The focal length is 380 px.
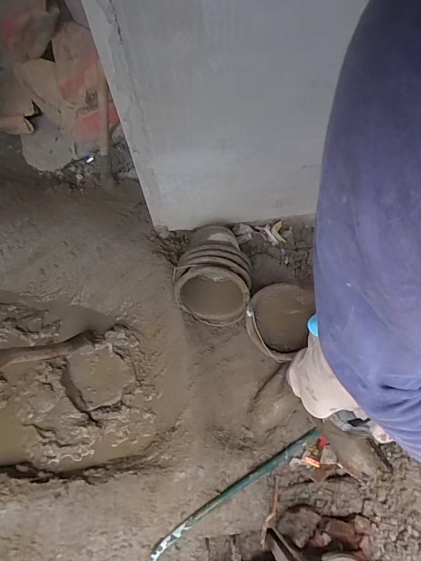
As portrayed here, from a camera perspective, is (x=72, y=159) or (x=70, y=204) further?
(x=72, y=159)

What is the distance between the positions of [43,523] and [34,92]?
5.400 ft

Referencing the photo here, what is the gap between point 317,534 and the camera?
113.2 cm

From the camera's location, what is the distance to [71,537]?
3.799 ft

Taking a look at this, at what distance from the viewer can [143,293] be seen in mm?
1421

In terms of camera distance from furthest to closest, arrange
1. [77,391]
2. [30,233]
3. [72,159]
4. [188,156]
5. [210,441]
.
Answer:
[72,159] → [30,233] → [77,391] → [210,441] → [188,156]

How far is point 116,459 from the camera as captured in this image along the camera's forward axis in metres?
1.227

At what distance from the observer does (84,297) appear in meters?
1.480

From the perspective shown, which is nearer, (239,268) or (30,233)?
(239,268)

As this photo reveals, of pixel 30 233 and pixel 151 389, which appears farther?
pixel 30 233

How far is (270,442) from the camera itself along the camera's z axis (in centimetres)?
127.2

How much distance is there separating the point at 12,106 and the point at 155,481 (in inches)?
66.05

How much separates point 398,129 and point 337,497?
1336 mm

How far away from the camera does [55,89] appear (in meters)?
1.623

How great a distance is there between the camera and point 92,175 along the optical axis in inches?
62.08

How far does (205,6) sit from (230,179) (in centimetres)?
55.8

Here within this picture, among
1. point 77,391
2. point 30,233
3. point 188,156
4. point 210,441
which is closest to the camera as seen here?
point 188,156

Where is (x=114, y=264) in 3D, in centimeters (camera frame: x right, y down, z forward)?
(-36.2, -6.1, 143.6)

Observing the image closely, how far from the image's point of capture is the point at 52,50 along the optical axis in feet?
5.096

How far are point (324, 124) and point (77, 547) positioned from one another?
145.6cm

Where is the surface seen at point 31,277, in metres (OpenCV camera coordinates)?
(-0.716, -0.013, 1.517)

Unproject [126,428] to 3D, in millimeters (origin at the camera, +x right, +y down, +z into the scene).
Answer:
(-279, 493, 1266)

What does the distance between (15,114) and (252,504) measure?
1828 millimetres
